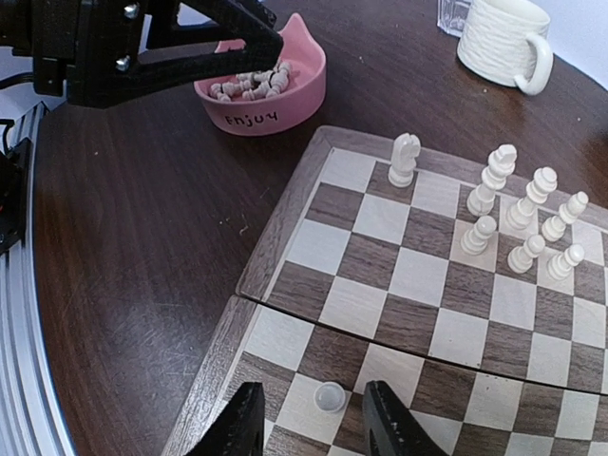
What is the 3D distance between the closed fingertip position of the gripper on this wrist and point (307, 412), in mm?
64

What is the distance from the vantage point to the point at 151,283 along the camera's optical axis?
0.215 meters

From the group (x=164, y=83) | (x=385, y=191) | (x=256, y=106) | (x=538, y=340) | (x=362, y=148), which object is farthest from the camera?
(x=256, y=106)

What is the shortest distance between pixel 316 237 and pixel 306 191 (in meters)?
0.035

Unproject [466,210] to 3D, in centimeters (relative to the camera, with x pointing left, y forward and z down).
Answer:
(-10.3, 19.2, -1.0)

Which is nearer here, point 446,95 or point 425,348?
point 425,348

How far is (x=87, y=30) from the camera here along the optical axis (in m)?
0.080

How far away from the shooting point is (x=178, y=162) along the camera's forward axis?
0.274m

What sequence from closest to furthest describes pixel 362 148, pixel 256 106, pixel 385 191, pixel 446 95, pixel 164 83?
pixel 164 83 < pixel 385 191 < pixel 362 148 < pixel 256 106 < pixel 446 95

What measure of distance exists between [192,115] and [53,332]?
0.812 feet

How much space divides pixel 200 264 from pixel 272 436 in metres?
0.127

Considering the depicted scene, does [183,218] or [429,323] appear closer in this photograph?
[429,323]

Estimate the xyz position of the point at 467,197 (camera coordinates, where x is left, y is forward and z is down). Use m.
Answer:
(-0.106, 0.197, -0.019)

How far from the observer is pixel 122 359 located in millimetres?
187

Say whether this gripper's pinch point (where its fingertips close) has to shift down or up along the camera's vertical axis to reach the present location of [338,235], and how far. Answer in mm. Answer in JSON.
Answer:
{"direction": "up", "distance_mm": 49}

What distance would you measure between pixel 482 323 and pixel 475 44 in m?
0.291

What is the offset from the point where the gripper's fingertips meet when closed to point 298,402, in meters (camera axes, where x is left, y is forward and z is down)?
(0.007, 0.054, 0.035)

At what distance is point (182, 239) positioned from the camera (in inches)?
9.11

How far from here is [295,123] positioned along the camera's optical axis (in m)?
0.278

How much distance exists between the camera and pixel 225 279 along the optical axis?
0.212 m

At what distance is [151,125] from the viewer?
309mm

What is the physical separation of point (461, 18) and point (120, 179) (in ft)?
1.465

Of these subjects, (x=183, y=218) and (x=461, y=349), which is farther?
(x=183, y=218)

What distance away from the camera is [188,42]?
0.164 metres

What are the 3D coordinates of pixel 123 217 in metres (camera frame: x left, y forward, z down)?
(0.161, 0.249, -0.008)

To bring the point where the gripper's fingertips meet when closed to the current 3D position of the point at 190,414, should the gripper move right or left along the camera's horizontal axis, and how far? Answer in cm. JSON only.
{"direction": "left", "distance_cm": 6.6}

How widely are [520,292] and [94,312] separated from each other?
0.973 feet
